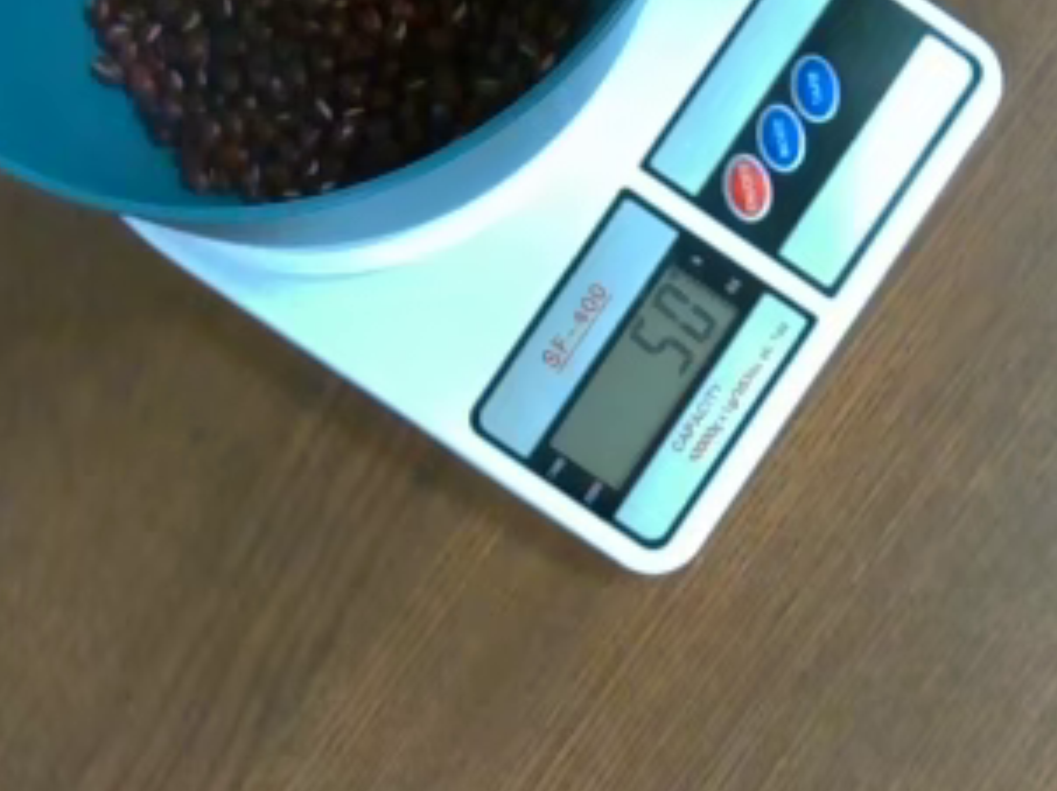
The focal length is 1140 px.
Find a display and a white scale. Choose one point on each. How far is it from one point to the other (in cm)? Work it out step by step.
Display: at (680, 323), depth ≈ 27.0 cm
White scale: at (600, 320), depth ≈ 27.0 cm
Difference across the image ≈ 1.9 cm
Depth difference = 27.0 − 27.0 = 0.0 cm
Distance = √(difference across the image² + depth difference²) = √(1.9² + 0.0²) = 1.9 cm
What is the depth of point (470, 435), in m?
0.270
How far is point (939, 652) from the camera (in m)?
0.277
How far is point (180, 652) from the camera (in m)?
0.293
